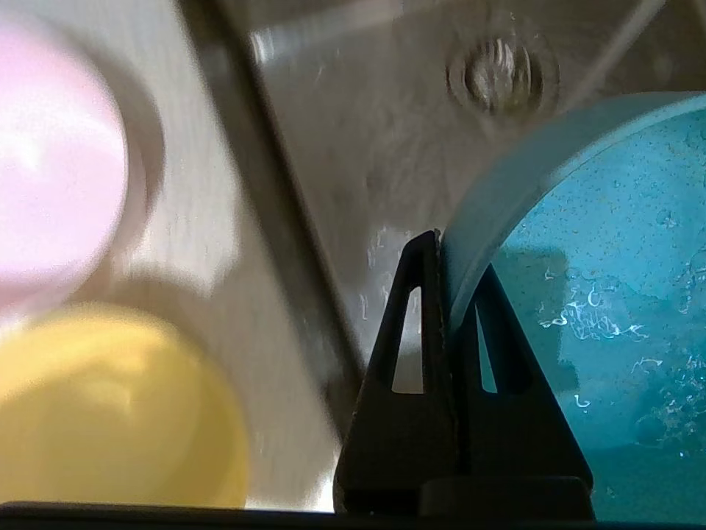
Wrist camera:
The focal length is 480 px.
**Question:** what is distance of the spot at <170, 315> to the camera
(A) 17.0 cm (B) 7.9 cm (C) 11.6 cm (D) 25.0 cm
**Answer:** (D) 25.0 cm

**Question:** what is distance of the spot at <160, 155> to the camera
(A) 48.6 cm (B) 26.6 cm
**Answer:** (B) 26.6 cm

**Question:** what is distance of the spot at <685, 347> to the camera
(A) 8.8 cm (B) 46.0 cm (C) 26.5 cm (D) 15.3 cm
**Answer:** (D) 15.3 cm

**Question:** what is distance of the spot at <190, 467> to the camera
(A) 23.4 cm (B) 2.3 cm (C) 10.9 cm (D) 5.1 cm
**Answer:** (A) 23.4 cm

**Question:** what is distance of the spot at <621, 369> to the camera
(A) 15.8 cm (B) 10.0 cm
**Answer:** (A) 15.8 cm

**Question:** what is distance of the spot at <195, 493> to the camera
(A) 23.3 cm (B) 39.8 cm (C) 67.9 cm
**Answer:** (A) 23.3 cm

